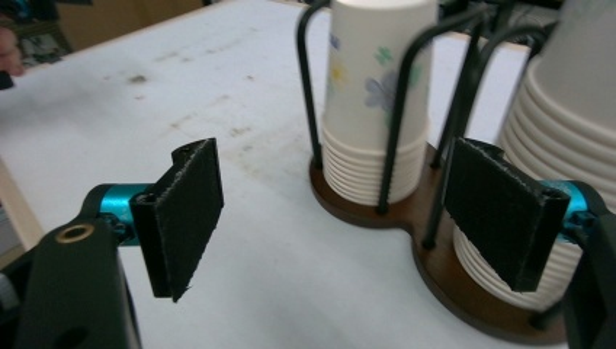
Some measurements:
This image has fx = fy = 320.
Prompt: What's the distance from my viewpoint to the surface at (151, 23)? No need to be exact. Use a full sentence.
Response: From the lens, the surface at (151, 23) is about 1932 mm away.

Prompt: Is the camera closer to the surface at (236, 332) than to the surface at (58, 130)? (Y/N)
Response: Y

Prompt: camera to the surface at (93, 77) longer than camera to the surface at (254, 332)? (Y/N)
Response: Y

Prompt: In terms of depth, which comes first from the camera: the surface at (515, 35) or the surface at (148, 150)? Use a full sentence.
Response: Looking at the surface at (515, 35) and the surface at (148, 150), what sits nearer the lens is the surface at (515, 35).

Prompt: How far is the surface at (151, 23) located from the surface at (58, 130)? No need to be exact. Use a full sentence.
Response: The distance from the surface at (151, 23) to the surface at (58, 130) is 1932 mm.

